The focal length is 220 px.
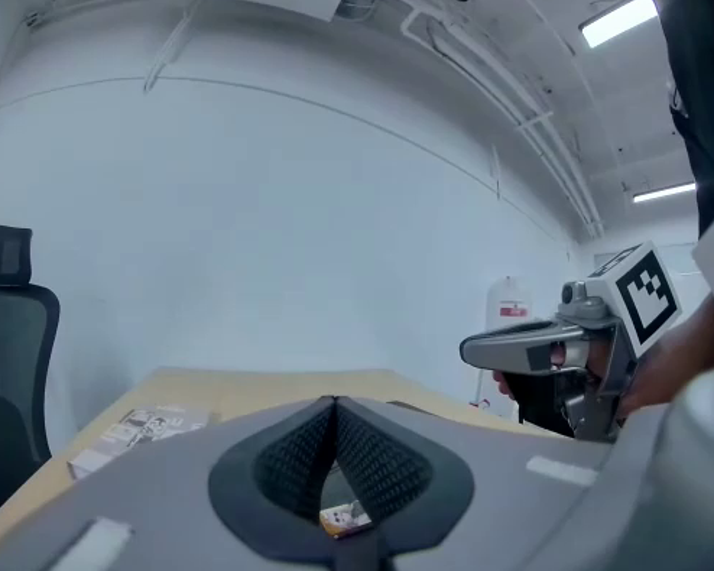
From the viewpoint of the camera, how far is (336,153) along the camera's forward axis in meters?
0.974

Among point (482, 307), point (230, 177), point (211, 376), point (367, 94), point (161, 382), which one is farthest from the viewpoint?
point (482, 307)

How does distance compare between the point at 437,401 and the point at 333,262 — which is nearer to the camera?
the point at 437,401

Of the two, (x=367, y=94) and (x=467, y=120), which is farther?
(x=467, y=120)

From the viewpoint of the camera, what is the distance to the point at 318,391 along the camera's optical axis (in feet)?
2.130

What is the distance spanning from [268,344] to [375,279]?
1.822 feet

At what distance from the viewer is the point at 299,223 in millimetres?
876

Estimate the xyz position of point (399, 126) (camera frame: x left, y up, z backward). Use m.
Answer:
(-0.282, 0.977, -1.187)

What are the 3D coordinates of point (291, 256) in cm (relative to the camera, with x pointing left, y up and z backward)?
(26.5, 11.9, -85.3)

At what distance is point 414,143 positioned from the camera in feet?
4.013

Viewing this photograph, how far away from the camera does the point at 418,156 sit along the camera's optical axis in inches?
48.32

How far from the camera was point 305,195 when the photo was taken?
0.894 metres

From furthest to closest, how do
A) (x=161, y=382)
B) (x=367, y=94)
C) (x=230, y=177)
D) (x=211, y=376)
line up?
(x=367, y=94)
(x=230, y=177)
(x=211, y=376)
(x=161, y=382)

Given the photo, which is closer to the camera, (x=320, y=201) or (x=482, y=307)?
(x=320, y=201)

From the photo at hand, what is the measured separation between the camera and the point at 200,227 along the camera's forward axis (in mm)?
697

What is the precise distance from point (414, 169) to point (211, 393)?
1.420 metres

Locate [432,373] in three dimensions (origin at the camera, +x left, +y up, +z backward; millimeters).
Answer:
(-440, -497, -1175)

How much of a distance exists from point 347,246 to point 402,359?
625 mm

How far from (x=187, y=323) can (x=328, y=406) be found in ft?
2.737

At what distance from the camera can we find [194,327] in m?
0.671

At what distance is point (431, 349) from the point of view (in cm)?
117.3

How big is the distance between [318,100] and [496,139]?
1.855m

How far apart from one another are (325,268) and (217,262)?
17.25 inches
